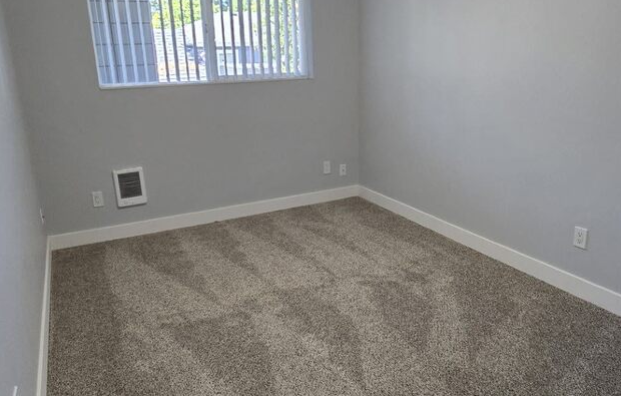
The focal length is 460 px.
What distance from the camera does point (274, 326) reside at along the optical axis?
2.23 m

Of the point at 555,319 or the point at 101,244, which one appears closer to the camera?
the point at 555,319

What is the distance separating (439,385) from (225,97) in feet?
8.44

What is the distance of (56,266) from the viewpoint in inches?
117

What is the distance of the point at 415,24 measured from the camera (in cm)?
324

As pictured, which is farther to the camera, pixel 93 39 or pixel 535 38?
pixel 93 39

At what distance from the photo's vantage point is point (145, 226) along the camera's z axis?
3.51 meters

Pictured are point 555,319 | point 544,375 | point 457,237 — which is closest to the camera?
point 544,375

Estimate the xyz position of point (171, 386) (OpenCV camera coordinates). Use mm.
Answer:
(-551, 748, 1826)

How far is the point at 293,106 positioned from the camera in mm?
3813

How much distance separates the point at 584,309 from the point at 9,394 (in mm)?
2415

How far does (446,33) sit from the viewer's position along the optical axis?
2987 mm

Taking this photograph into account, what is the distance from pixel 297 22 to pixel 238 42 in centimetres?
54

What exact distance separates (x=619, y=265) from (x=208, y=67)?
2862mm

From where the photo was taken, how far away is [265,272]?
2813 mm

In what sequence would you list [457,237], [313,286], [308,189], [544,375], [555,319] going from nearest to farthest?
[544,375]
[555,319]
[313,286]
[457,237]
[308,189]

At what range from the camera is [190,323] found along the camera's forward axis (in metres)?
2.27

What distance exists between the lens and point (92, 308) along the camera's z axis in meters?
2.43

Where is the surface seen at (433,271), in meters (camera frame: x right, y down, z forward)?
(0.73, 0.44, 2.76)

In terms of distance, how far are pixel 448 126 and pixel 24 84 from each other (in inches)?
110

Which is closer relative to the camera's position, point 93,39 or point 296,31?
point 93,39

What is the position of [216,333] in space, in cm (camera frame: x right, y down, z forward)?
(-44, 64, 218)

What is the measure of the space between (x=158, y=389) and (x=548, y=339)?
168 cm
